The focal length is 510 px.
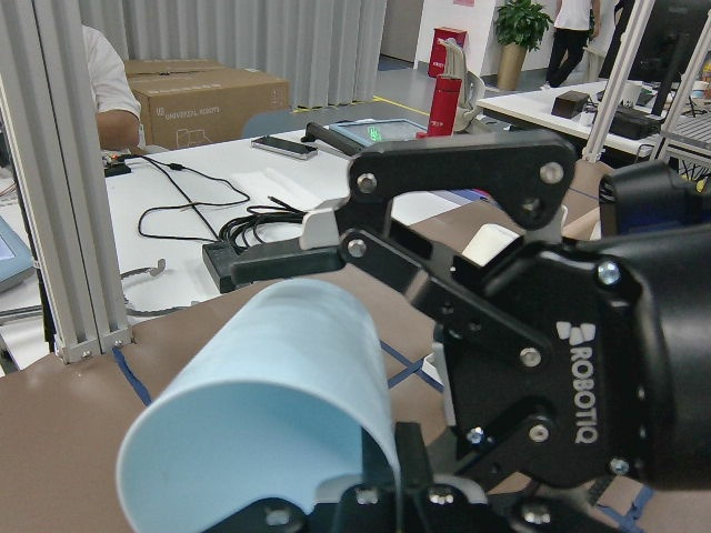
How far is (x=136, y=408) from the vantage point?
473 mm

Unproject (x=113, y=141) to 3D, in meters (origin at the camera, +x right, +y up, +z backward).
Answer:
(-0.640, 0.324, -1.335)

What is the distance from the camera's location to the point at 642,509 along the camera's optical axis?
1.459 ft

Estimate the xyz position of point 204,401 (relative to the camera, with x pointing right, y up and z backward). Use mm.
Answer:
(-51, -45, -169)

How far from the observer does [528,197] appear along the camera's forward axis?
0.14 m

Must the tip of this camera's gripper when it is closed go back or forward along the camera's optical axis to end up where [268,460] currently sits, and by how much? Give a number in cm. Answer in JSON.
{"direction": "forward", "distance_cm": 2.1}

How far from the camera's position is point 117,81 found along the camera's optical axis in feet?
4.62

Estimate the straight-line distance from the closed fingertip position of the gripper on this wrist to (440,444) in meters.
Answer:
0.02

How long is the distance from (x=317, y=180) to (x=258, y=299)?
1007 mm

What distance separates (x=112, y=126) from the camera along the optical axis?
132.0cm

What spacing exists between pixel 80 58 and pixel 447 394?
393 millimetres

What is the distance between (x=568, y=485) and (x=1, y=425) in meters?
0.47

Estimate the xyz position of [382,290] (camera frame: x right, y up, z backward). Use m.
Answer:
(0.030, -0.033, -0.685)

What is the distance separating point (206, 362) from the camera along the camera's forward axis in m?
0.14

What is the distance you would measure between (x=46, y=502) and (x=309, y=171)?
36.67 inches

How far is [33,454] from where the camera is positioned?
42.0 cm

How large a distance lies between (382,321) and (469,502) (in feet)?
1.69

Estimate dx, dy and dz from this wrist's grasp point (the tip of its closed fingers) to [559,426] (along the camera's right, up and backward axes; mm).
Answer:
(48, 10, 6)

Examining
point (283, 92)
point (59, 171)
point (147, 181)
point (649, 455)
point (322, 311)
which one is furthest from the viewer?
point (283, 92)

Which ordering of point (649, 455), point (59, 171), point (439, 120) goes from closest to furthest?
point (649, 455) < point (59, 171) < point (439, 120)

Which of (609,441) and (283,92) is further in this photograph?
(283,92)

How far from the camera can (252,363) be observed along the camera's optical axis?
0.453ft

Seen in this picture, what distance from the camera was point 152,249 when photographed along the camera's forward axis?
0.85 m

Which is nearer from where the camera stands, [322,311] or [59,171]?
[322,311]

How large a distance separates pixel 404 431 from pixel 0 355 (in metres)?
0.63

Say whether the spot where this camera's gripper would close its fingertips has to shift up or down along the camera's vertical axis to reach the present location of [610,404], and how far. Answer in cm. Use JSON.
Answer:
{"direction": "up", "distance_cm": 1.8}
